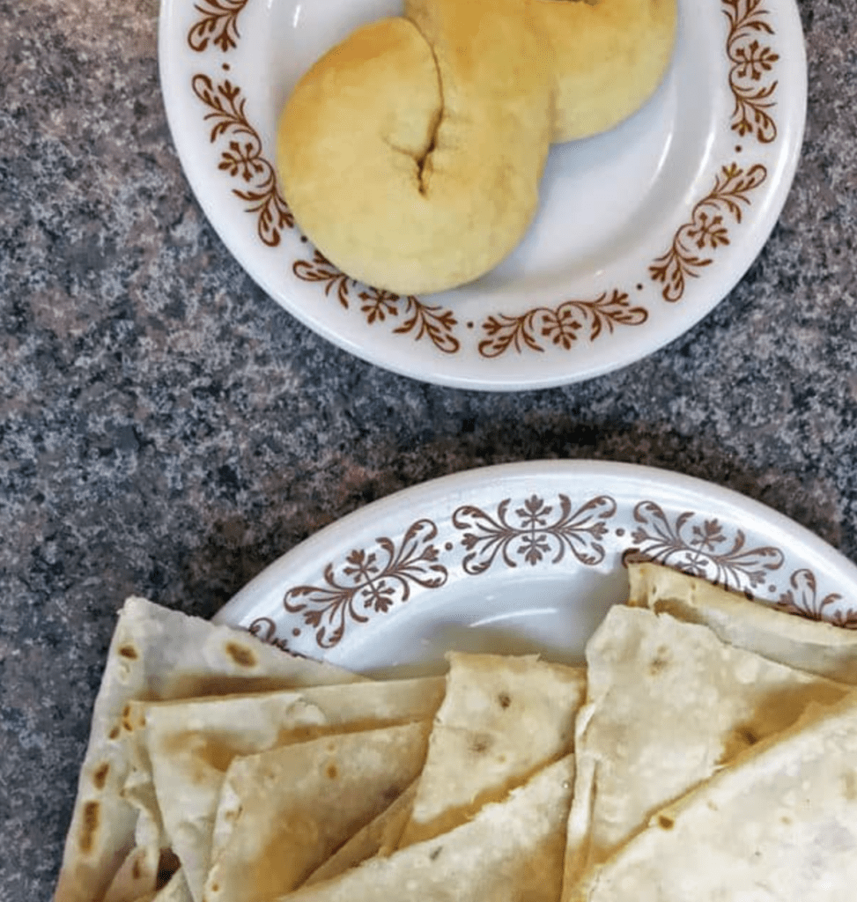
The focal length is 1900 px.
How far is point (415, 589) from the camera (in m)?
0.542
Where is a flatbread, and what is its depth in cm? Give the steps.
Location: (667, 721)
Edges: (564, 895), (748, 651)
Apparent size = √((748 − 564)² + (895 − 651)²) = 306 px
True size ≈ 8.5 cm
Depth = focal length × true size / apparent size = 1900 × 8.5 / 306 = 52.8 cm
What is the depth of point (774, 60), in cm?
54.1
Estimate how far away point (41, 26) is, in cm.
54.4
